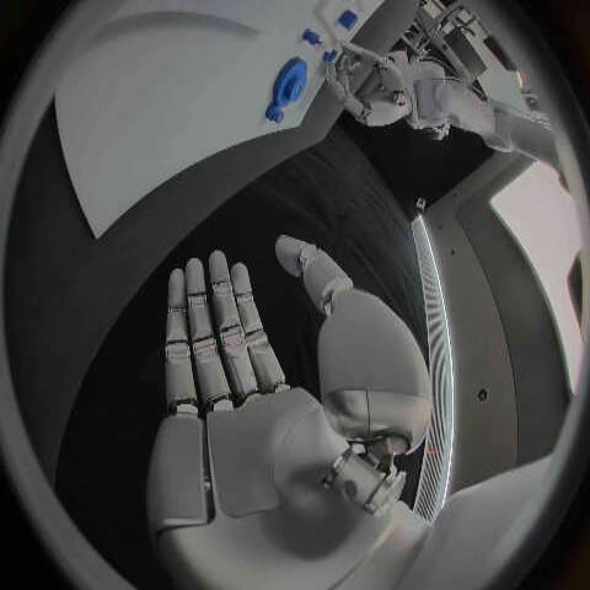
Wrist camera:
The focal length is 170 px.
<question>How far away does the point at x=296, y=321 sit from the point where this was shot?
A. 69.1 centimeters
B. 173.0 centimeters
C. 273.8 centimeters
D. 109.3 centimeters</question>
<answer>A</answer>
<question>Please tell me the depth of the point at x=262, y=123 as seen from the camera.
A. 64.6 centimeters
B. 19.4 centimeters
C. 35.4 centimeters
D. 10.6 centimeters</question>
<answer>B</answer>
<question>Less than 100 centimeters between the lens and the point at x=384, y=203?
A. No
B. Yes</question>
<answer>A</answer>
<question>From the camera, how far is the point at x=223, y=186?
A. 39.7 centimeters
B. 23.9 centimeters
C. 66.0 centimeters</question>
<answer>B</answer>
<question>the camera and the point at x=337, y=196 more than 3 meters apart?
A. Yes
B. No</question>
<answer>B</answer>
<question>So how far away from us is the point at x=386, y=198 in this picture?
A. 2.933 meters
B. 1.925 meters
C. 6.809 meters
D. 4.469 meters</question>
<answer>B</answer>
